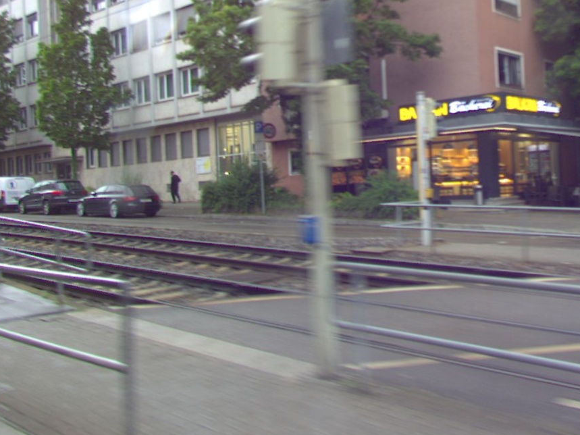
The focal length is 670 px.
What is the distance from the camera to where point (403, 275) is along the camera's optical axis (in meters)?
11.5

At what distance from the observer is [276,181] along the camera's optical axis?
1089 inches

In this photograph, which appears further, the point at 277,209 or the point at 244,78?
the point at 277,209

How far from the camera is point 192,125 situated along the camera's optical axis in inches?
1463

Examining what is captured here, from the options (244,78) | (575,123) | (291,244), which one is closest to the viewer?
(291,244)

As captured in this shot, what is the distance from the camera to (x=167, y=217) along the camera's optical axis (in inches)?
1190

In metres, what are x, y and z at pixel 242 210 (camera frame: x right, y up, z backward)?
(-1.79, 0.29, -27.07)

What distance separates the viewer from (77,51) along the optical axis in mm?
36886

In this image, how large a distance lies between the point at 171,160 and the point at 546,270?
30596 millimetres

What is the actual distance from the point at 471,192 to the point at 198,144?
15.9m

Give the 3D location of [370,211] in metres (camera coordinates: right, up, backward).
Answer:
(2.62, 0.20, -21.76)

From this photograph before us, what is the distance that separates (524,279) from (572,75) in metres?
18.8

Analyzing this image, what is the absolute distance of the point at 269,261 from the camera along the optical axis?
14004 mm

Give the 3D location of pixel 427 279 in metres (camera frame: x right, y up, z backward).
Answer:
(2.27, -1.00, -10.95)

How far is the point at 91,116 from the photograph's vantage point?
37.6m

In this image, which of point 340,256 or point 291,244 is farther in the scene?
point 291,244

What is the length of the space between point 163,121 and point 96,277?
86.0 feet

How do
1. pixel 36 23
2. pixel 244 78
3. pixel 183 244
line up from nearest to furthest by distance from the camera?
pixel 183 244 → pixel 244 78 → pixel 36 23

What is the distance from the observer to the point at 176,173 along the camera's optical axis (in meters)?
38.4

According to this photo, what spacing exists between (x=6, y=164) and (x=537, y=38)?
4226 centimetres

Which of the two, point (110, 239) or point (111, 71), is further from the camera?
point (111, 71)

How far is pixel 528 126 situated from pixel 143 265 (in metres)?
14.8

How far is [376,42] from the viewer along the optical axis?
26.9m
